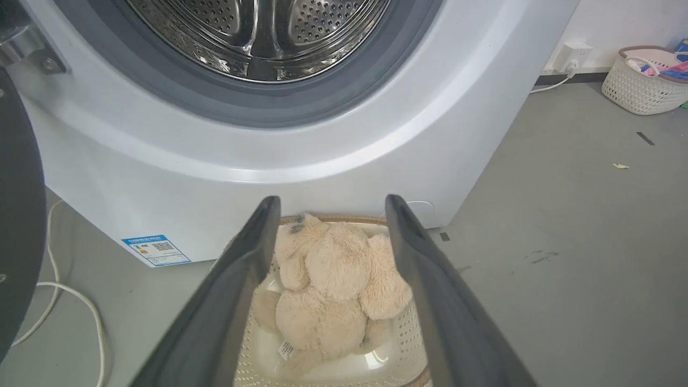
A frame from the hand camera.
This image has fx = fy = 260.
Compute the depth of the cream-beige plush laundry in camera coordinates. ~370 mm.
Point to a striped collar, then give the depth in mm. Not found.
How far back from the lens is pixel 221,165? ~351 mm.
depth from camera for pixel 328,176 ~374 mm.
